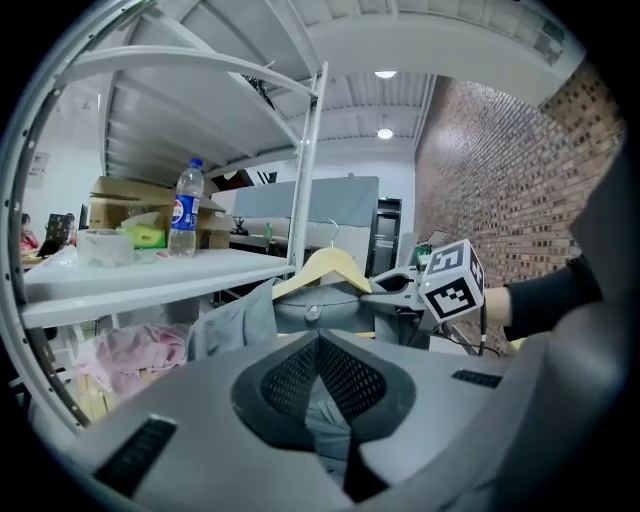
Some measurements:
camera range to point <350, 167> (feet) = 17.7
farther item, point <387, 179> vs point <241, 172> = point <387, 179>
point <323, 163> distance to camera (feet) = 18.6
